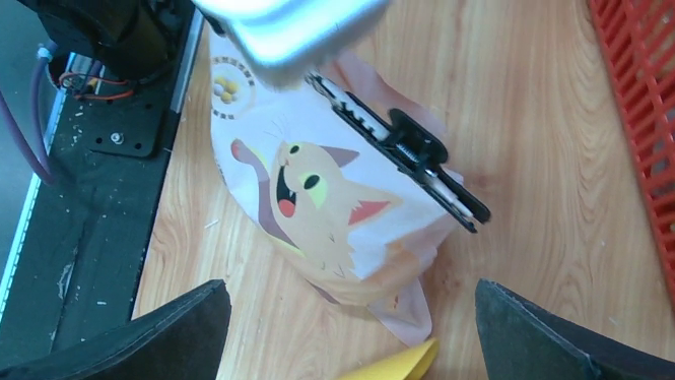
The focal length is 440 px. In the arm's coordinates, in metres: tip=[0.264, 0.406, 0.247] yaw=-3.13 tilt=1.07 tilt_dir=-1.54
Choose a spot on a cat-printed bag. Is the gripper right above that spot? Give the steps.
Cat-printed bag: at (357, 228)
Going straight down, the gripper lands at: (354, 313)
Offset right in the image ≈ 0.006 m
Offset up in the image ≈ 0.046 m
Image right, in the arm's axes = (cos(yaw), sin(yaw)) = (cos(-3.13), sin(-3.13)) = (-1.000, -0.012)
Image up, in the arm's axes = (-sin(yaw), cos(yaw)) = (0.012, -1.000)
Move = offset right × image right + offset up × image up = 0.006 × (-1.000, -0.012) + 0.046 × (0.012, -1.000) = (-0.005, -0.046) m
Target = tip + move = (0.264, 0.406) + (-0.005, -0.046) = (0.259, 0.360) m
Length of the move = √((-0.005)² + (-0.046)²) = 0.046 m
Lined up (within 0.02 m)? 0.046 ≥ 0.02, so no
